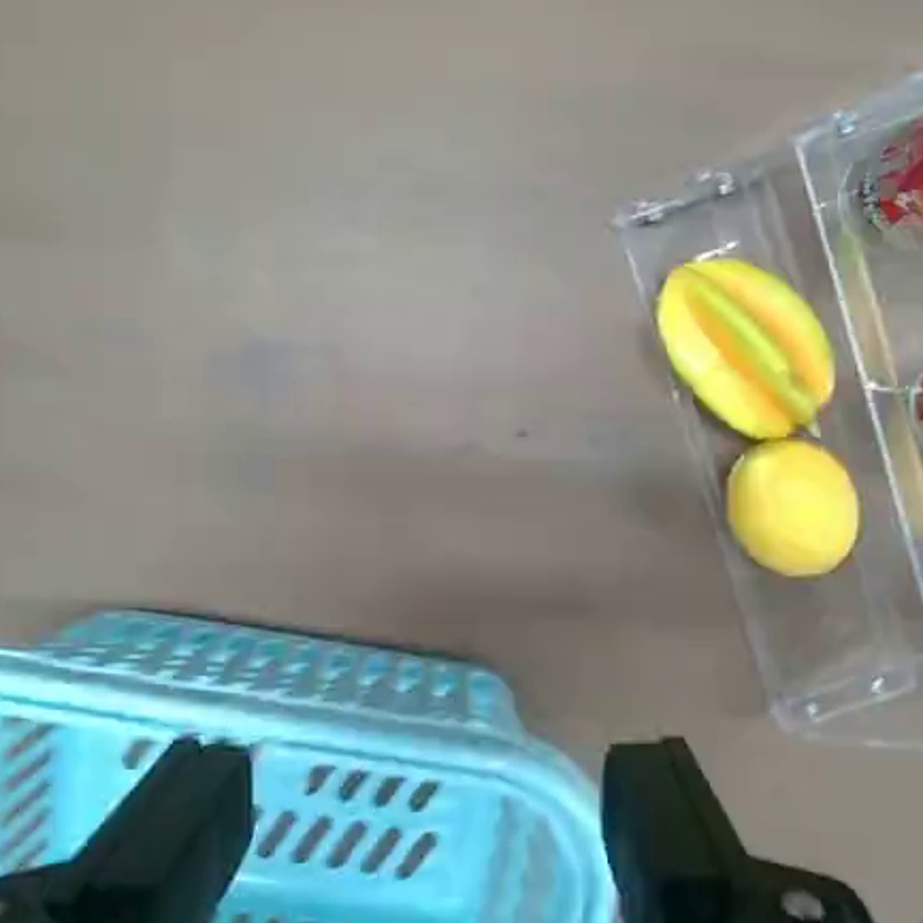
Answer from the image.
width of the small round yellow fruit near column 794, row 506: 6.8 centimetres
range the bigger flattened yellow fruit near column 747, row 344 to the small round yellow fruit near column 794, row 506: 8.5 centimetres
